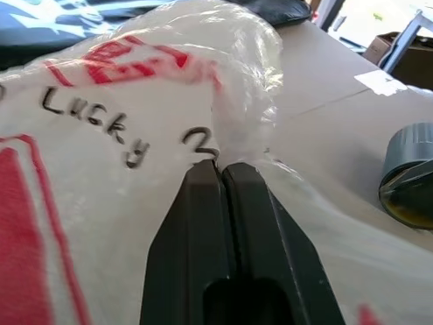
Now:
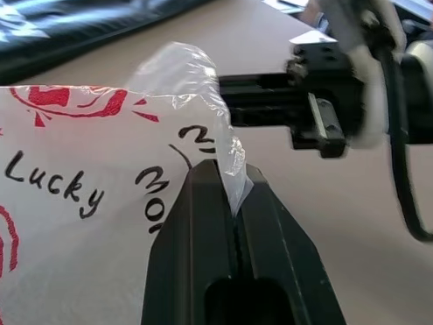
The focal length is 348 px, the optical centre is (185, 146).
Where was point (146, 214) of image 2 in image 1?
hidden
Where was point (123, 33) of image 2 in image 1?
hidden
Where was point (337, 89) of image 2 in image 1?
moved
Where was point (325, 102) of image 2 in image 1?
moved
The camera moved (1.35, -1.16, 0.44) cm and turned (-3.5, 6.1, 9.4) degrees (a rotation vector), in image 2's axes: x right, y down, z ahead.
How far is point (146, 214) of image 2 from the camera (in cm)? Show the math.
Same point in image 1: hidden, so can't triangulate
Estimated depth ≈ 10.8 cm
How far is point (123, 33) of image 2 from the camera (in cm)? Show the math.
Same point in image 1: hidden, so can't triangulate
Estimated depth ≈ 45.4 cm
